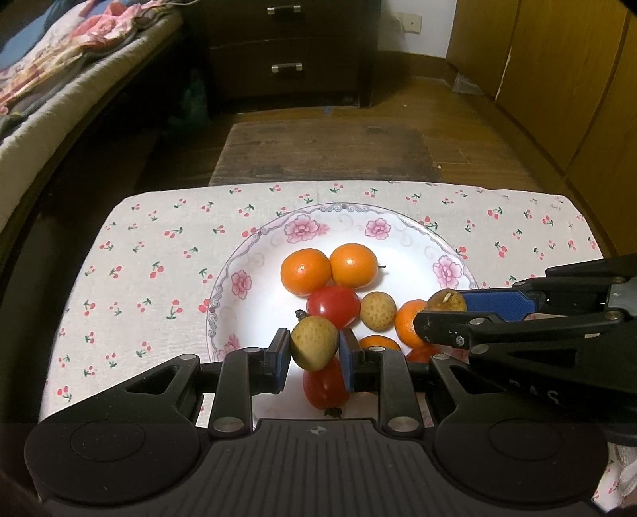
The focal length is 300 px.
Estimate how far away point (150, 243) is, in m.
0.25
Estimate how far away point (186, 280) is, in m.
0.23
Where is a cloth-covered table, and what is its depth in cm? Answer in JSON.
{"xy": [139, 259], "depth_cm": 24.4}
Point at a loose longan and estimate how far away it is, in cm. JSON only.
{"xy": [378, 310], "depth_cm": 19.1}
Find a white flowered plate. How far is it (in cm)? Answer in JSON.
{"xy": [239, 255], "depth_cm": 20.7}
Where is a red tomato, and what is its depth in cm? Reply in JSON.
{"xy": [333, 306], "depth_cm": 18.8}
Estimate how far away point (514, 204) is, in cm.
27.1
